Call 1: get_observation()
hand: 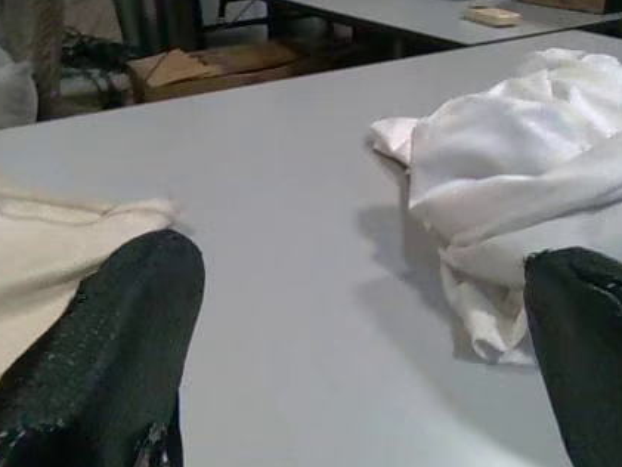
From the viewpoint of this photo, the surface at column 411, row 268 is three hundred eighty-seven millimetres away.
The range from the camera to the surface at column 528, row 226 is two hundred ninety-three millimetres.
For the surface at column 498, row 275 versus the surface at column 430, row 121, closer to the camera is the surface at column 498, row 275.
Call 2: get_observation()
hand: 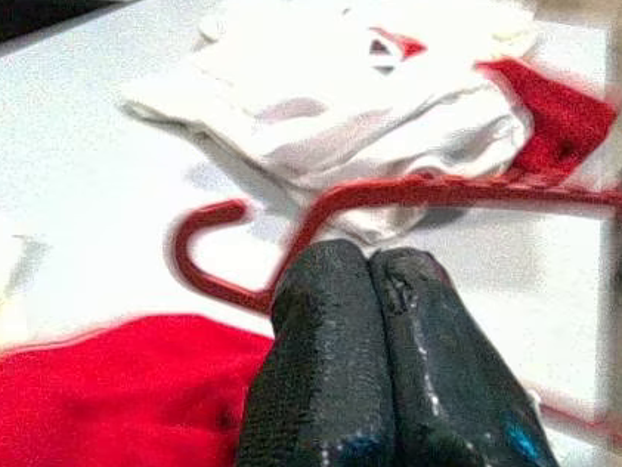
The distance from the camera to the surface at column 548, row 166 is four hundred sixty-nine millimetres.
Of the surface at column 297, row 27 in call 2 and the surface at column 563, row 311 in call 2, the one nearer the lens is the surface at column 563, row 311 in call 2.
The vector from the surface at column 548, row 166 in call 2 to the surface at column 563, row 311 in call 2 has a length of one hundred fifty-three millimetres.
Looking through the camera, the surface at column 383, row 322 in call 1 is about three hundred forty millimetres away.
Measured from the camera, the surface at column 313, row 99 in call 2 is four hundred thirty-one millimetres away.
